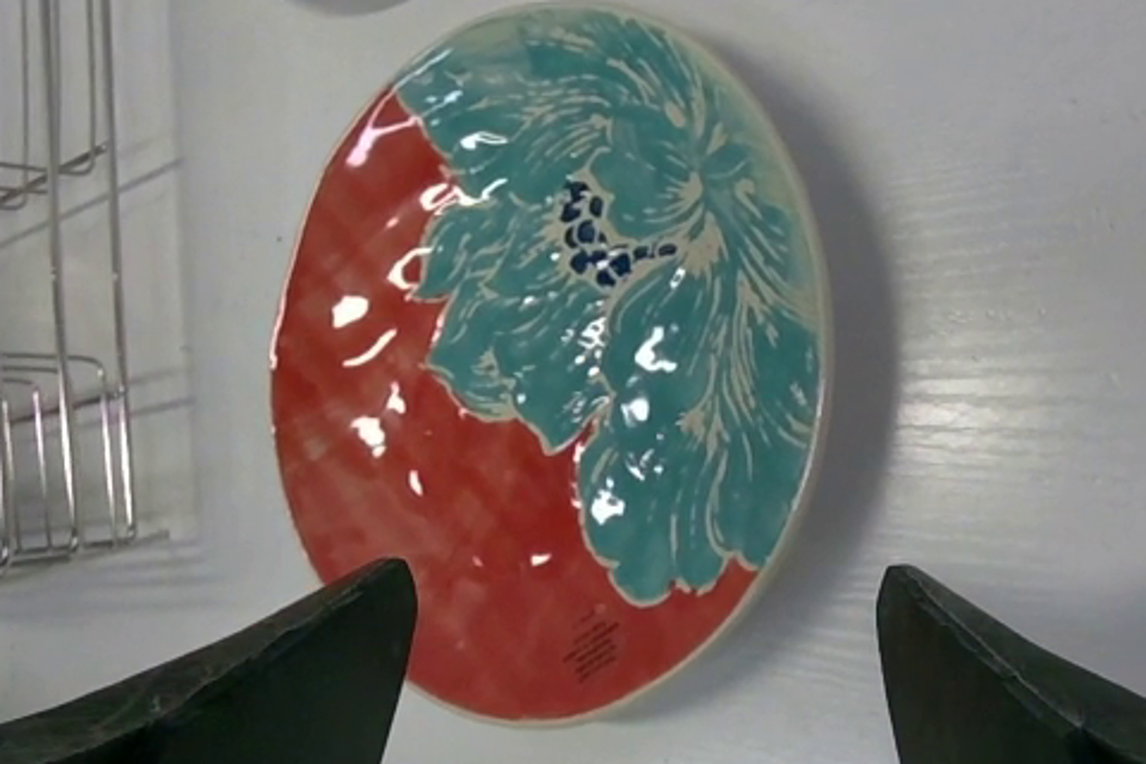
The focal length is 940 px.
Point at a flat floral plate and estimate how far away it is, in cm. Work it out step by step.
Pixel: (550, 354)
Edges: (468, 709), (635, 15)
Span in the image = sqrt((635 - 468)^2 + (709 - 15)^2) = 714 px
Physical span: about 20.7 cm
Distance from the camera = focal length * physical span / span in the image = 940 * 20.7 / 714 = 27.3 cm
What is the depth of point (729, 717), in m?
0.271
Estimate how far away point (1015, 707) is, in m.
0.089
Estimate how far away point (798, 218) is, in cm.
23.1
